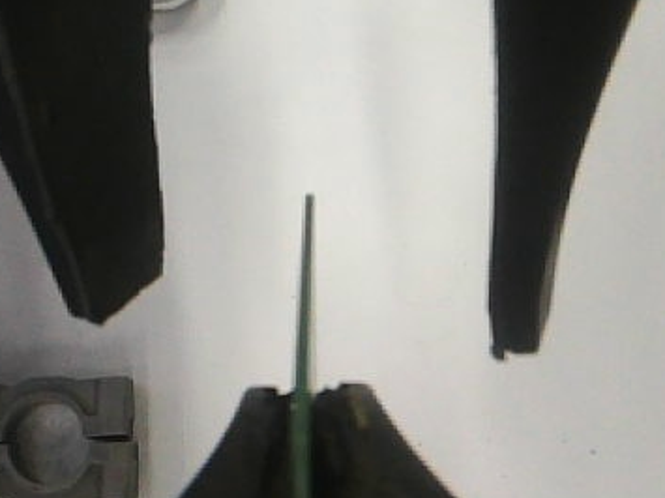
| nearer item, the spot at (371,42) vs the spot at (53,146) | The spot at (53,146) |
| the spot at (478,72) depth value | 333 mm |
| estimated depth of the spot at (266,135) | 326 mm |
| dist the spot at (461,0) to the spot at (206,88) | 99 mm |
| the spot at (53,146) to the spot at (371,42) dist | 222 mm |
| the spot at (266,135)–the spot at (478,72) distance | 80 mm |
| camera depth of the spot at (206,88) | 331 mm |
